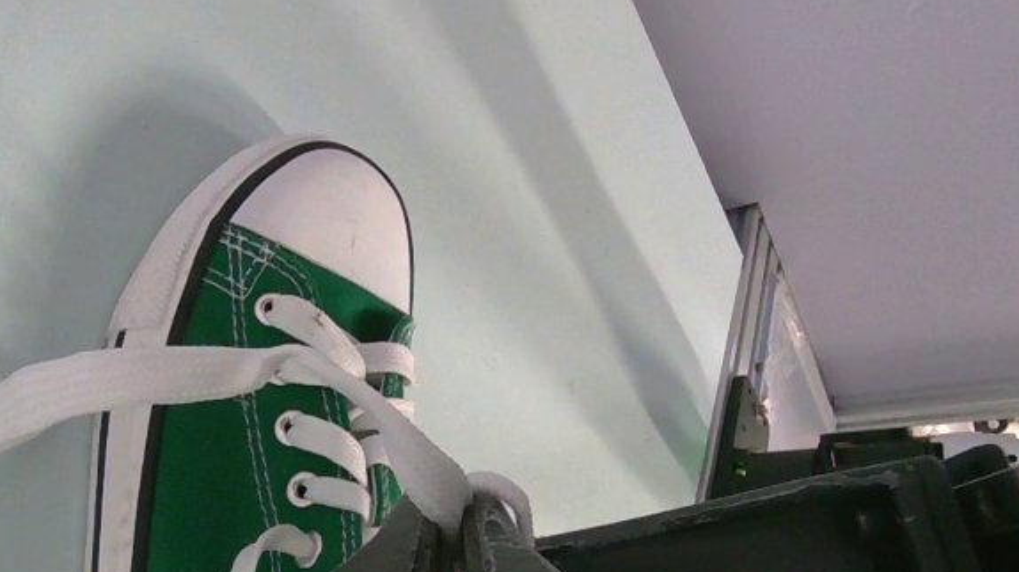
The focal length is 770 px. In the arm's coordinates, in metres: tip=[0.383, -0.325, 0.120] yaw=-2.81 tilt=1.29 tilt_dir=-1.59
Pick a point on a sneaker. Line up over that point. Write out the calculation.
Sneaker: pixel (258, 441)
Spot straight below the gripper: (221, 513)
Offset right in the image ~ 0.007 m
Offset up in the image ~ 0.019 m
Image right, in the arm's axes = (cos(yaw), sin(yaw)) = (cos(-2.81), sin(-2.81)) = (-0.946, -0.326)
Image up, in the arm's axes = (-sin(yaw), cos(yaw)) = (0.326, -0.946)
Move = offset right * image right + offset up * image up = 0.007 * (-0.946, -0.326) + 0.019 * (0.326, -0.946) = (0.000, -0.020) m
New position = tip + move = (0.383, -0.325) + (0.000, -0.020) = (0.383, -0.345) m
Distance to move = sqrt(0.000**2 + (-0.020)**2) = 0.02000 m
Lined up before the move (within 0.02 m)? 0.02000 >= 0.02, so no
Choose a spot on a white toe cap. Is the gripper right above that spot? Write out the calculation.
White toe cap: pixel (325, 210)
Spot straight below the gripper: (221, 513)
Offset right in the image ~ 0.023 m
Offset up in the image ~ 0.092 m
Image right, in the arm's axes = (cos(yaw), sin(yaw)) = (cos(-2.81), sin(-2.81)) = (-0.946, -0.326)
Image up, in the arm's axes = (-sin(yaw), cos(yaw)) = (0.326, -0.946)
Move = offset right * image right + offset up * image up = 0.023 * (-0.946, -0.326) + 0.092 * (0.326, -0.946) = (0.008, -0.095) m
New position = tip + move = (0.383, -0.325) + (0.008, -0.095) = (0.391, -0.420) m
Distance to move = sqrt(0.008**2 + (-0.095)**2) = 0.095 m
Lined up (within 0.02 m)? 0.095 >= 0.02, so no
